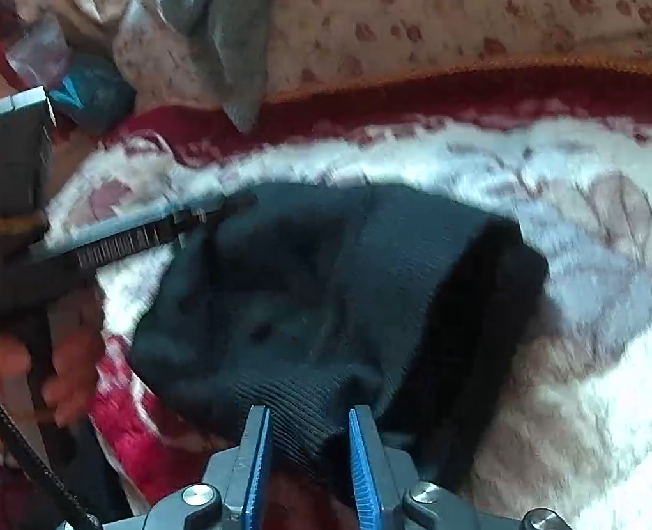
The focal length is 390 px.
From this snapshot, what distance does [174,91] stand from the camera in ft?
2.420

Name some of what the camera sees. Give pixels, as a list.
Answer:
- pants (317,302)

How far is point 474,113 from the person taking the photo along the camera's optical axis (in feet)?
1.098

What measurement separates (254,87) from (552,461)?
595 mm

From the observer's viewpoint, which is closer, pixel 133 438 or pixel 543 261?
pixel 543 261

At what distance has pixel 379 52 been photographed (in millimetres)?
429

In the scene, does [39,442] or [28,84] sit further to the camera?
[28,84]

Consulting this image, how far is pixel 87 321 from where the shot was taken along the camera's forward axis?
0.614ft

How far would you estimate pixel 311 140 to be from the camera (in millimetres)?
466

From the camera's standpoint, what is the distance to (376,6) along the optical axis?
0.400 m

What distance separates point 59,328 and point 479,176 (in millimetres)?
276

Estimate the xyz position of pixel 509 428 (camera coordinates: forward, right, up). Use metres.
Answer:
(0.131, 0.073, -0.061)

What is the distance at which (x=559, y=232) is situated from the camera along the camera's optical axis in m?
0.176

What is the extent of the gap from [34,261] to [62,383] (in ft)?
0.260

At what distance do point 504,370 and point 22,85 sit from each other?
52.62 inches

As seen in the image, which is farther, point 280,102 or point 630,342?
point 280,102

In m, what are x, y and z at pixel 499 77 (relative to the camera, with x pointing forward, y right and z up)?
(0.346, 0.178, 0.198)

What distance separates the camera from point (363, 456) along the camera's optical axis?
0.291 feet
